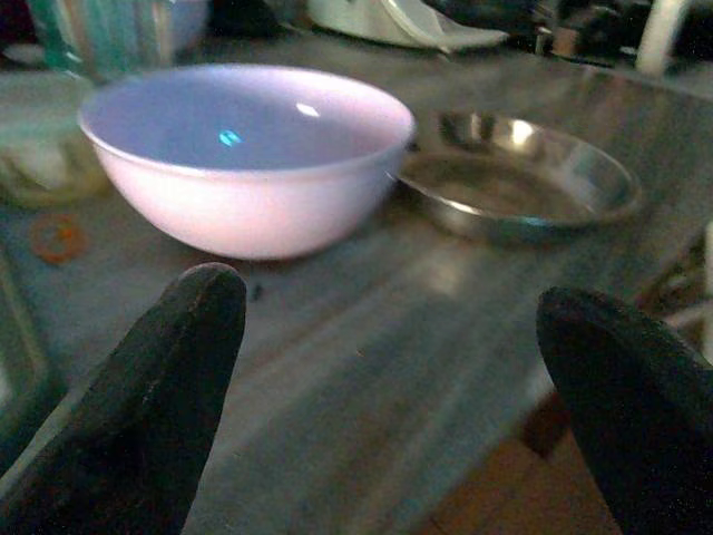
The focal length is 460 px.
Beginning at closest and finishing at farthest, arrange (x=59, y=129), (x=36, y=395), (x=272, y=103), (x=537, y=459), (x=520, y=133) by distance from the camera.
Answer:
(x=36, y=395)
(x=537, y=459)
(x=59, y=129)
(x=272, y=103)
(x=520, y=133)

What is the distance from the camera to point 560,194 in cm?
29.3

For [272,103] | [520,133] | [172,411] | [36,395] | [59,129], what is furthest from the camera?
[520,133]

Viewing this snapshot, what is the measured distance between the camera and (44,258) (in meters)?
0.21

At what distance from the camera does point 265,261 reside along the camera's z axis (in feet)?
0.71

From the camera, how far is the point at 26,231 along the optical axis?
220mm

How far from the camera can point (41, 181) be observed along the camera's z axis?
22.3 centimetres

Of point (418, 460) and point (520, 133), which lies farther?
point (520, 133)

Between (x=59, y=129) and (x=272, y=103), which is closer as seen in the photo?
(x=59, y=129)

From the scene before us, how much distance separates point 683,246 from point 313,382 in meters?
0.24

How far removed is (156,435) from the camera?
61 millimetres

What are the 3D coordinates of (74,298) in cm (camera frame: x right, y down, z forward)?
(-12.1, 1.2, 18.8)

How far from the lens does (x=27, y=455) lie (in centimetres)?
5.4

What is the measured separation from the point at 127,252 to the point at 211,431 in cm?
16.2

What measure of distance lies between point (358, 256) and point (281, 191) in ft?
0.25

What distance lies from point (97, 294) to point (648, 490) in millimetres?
201

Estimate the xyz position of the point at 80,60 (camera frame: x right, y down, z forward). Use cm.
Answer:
(-19.9, -14.7, 31.5)

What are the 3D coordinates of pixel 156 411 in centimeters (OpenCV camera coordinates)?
(-2.8, 2.0, 6.1)

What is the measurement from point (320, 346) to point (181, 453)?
111 mm

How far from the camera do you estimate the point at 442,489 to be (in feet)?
0.46

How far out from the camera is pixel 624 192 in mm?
275

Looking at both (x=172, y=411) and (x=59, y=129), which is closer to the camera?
(x=172, y=411)

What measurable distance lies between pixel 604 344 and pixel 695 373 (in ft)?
0.05
